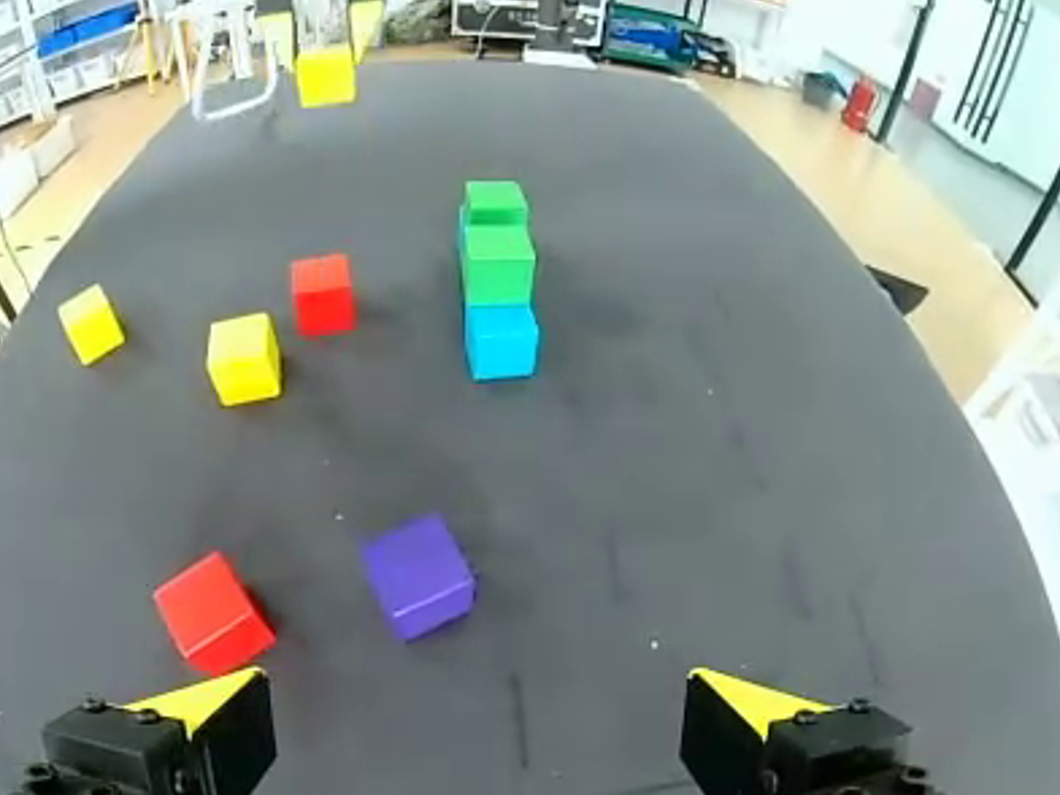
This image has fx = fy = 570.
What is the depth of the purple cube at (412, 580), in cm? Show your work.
Physical size ~ 3.1 cm
Edges: (379, 596), (462, 557)
Size in pixels = sqrt((462 - 379)**2 + (596 - 557)**2) = 92 px
Depth = focal length * physical size / size in pixels = 570 * 3.1 / 92 = 19.2 cm
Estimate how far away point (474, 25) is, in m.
2.85
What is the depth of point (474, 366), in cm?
27.2
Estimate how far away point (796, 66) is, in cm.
334.4
